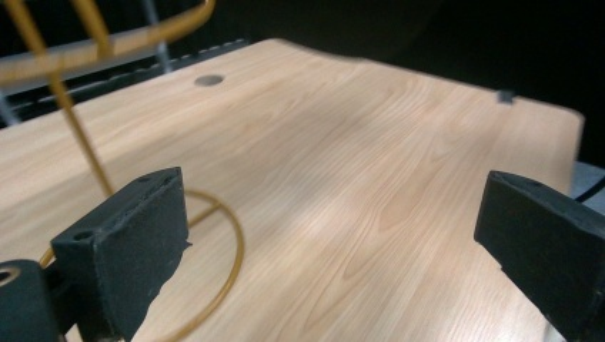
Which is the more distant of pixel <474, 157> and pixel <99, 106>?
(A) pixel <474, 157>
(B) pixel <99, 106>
(B) pixel <99, 106>
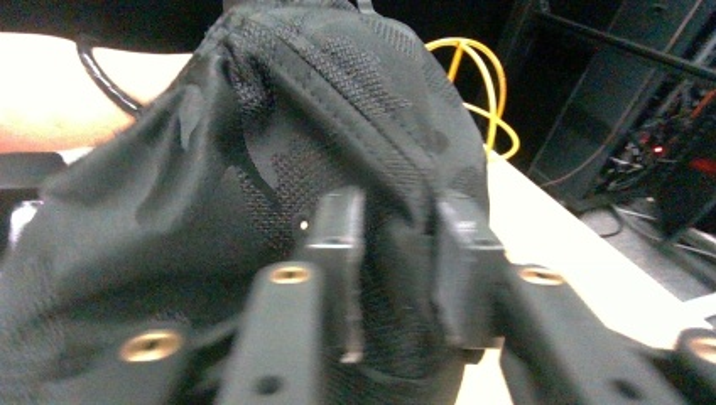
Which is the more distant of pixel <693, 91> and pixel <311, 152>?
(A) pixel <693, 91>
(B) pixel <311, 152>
(A) pixel <693, 91>
